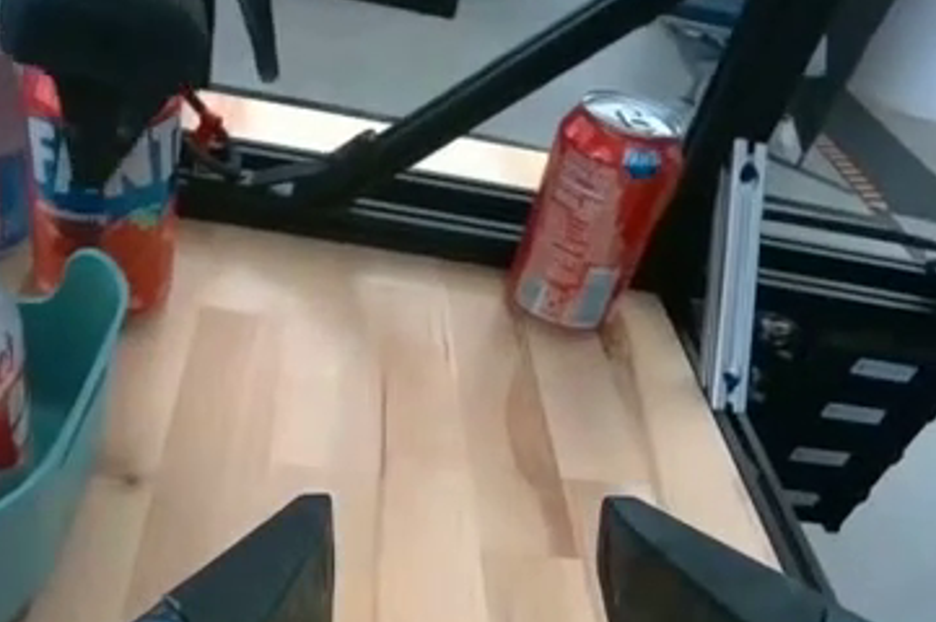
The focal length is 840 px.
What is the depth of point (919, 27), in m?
3.396
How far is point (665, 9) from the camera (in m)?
0.429
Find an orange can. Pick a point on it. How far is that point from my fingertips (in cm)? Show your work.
Where the fingertips would meet: at (471, 531), depth ≈ 11.0 cm
Orange can: at (112, 218), depth ≈ 37.4 cm
Ahead = object depth - fingertip depth = 37.4 - 11.0 = 26.4 cm
Right of the fingertips ≈ -13.5 cm
Down from the fingertips ≈ -9.3 cm
Total distance = √(ahead² + right² + down²) = √(26.4² + (-13.5)² + (-9.3)²) = 31.1 cm
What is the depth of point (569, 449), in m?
0.405
